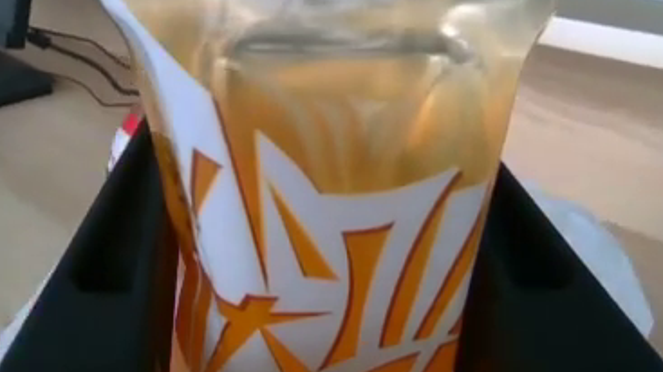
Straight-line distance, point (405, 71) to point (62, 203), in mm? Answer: About 438 mm
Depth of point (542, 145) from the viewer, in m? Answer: About 0.517 m
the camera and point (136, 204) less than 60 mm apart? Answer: No
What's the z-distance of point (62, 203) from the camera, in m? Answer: About 0.448 m
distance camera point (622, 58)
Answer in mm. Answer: About 378 mm
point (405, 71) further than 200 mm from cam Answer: No
